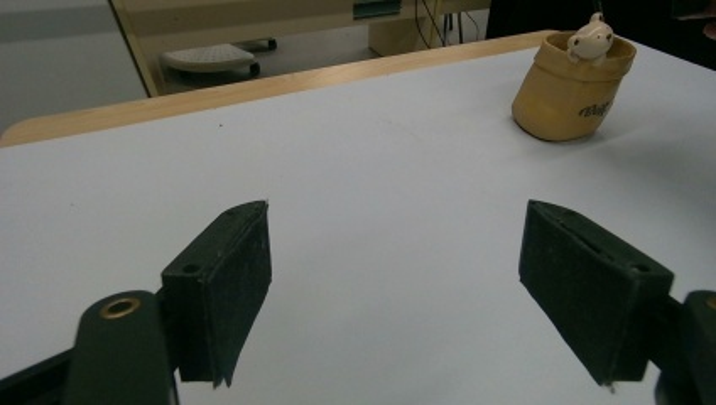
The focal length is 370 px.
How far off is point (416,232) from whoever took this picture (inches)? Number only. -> 10.1
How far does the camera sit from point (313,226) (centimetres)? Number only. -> 25.8
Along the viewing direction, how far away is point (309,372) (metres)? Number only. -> 0.184
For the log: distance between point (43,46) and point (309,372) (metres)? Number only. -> 1.370
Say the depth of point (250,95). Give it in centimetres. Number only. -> 44.1
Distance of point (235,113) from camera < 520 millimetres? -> Yes.
